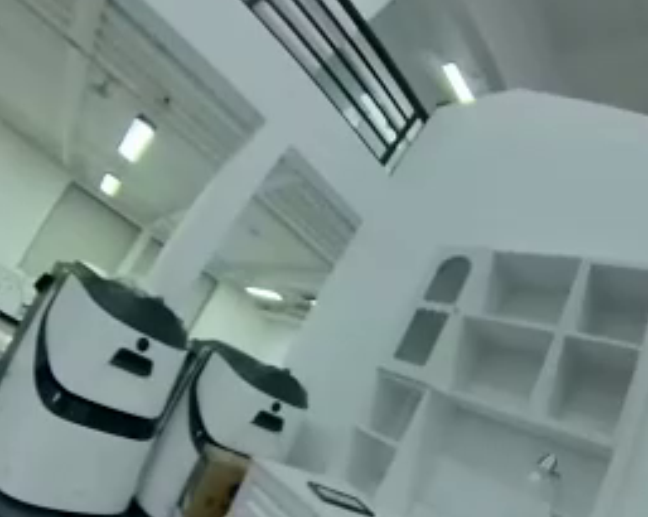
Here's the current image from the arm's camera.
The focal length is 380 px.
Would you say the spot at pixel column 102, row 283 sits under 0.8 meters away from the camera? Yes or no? no
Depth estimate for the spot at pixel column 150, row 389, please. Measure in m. 1.397 meters
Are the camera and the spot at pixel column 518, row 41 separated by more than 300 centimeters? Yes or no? yes
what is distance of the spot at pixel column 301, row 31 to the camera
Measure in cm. 275.0 centimeters
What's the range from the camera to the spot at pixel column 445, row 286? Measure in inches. 60.2 inches
